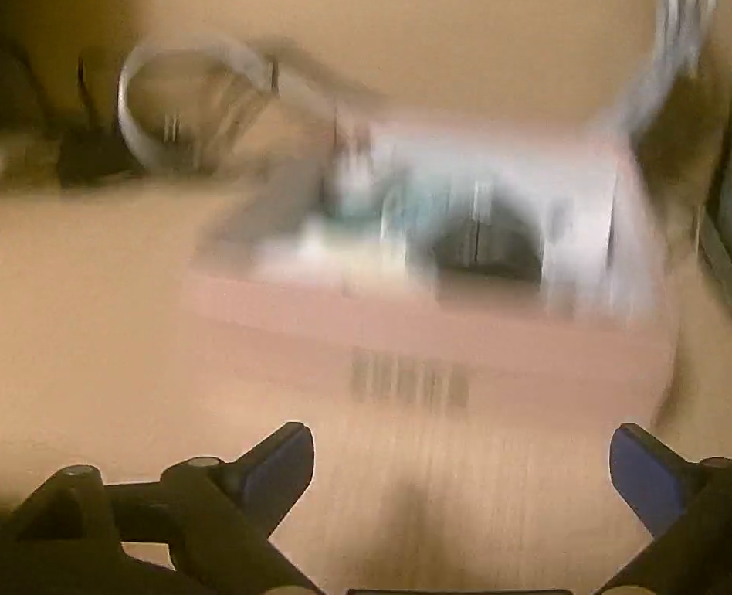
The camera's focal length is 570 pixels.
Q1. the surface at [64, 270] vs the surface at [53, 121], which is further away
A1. surface at [53, 121]

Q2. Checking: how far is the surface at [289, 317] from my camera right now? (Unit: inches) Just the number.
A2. 9.1

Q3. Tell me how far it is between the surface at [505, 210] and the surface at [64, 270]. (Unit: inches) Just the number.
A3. 11.4

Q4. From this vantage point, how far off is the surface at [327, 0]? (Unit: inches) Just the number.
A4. 16.2

